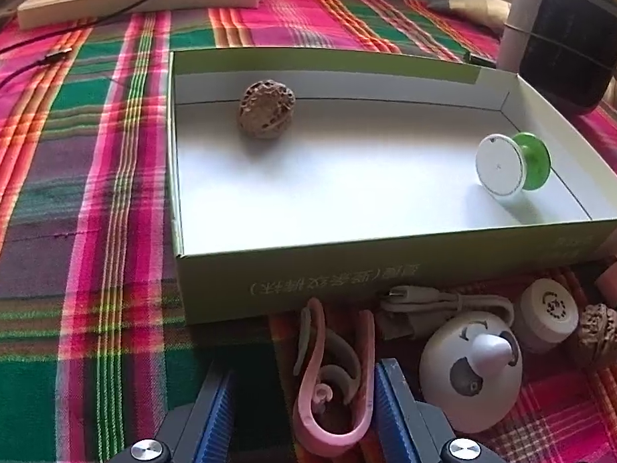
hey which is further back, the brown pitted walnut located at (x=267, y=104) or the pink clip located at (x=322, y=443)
The more distant is the brown pitted walnut.
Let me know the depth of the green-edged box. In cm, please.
It's about 18.7 centimetres away.
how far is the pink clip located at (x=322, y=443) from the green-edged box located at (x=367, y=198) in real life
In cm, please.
roughly 11.5 centimetres
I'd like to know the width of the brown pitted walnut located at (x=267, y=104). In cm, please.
Best guess: 2.6 centimetres.
